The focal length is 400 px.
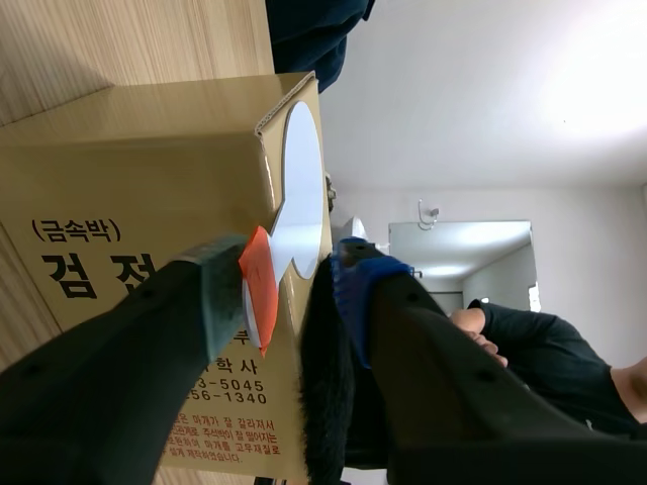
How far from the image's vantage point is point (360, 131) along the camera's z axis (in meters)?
1.87

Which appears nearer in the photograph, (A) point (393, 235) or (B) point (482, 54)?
(B) point (482, 54)

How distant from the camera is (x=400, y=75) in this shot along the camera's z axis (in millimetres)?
1465

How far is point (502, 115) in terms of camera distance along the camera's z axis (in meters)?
1.68

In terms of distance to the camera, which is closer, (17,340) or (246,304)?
(246,304)

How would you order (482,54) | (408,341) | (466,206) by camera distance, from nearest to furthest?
(408,341)
(482,54)
(466,206)

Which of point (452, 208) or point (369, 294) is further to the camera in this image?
point (452, 208)

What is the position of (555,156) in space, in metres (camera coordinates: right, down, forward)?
(1.146, -0.428, 1.989)

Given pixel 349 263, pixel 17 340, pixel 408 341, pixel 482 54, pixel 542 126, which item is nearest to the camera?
pixel 408 341

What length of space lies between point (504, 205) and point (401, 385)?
2.59 meters

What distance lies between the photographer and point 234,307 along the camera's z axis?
4.06 inches

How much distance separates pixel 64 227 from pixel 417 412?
0.421 ft

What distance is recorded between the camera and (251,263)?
91 mm

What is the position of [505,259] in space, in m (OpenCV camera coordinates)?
(1.177, 0.126, 2.633)

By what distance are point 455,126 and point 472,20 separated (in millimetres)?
623

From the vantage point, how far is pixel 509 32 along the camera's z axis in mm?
1236

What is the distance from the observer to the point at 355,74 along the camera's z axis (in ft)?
4.82

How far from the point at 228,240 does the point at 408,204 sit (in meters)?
2.50

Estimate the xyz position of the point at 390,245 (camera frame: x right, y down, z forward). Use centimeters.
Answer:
(40.8, 3.2, 265.5)

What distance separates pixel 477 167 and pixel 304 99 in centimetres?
218.9

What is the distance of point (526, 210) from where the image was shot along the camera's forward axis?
239.1 centimetres

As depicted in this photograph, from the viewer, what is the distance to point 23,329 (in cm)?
14.8

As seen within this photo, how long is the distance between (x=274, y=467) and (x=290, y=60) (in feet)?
1.82
